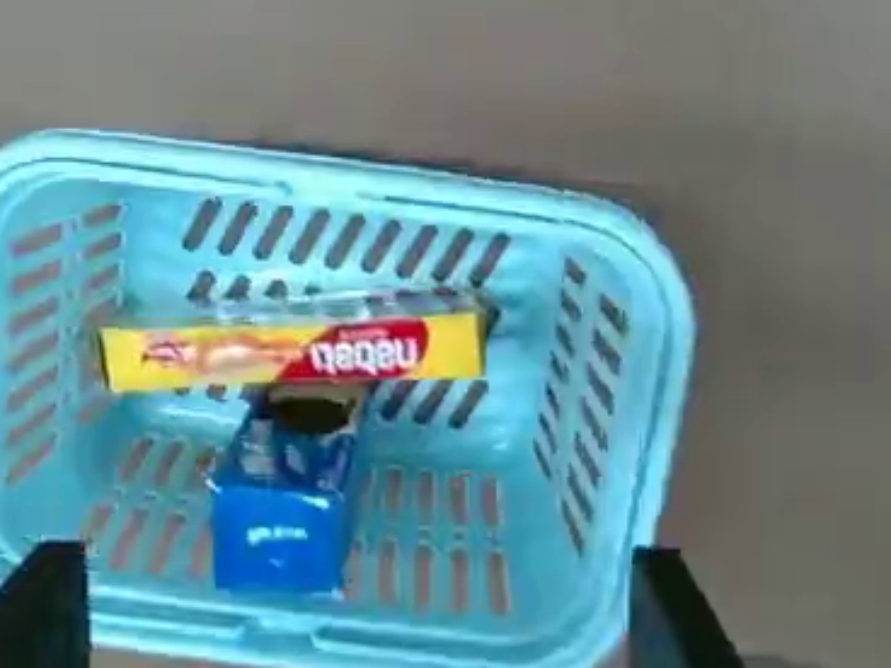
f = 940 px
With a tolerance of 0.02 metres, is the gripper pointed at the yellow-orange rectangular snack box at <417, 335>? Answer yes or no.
no
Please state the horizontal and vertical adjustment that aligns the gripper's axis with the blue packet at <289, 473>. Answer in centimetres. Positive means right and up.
(-5.4, -8.4)
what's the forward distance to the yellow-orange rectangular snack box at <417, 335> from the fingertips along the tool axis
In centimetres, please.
32.5
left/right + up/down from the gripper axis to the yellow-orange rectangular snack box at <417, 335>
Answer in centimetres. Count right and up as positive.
(0.5, -3.0)
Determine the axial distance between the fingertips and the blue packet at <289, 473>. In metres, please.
0.270
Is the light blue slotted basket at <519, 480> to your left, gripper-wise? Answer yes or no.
no
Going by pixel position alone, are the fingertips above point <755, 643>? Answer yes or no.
yes
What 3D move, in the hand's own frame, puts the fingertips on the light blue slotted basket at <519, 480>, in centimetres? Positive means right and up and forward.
(6.5, -13.6, 40.0)
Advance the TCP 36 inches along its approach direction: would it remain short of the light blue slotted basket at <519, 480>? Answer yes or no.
no
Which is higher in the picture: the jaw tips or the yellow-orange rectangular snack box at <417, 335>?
the yellow-orange rectangular snack box at <417, 335>
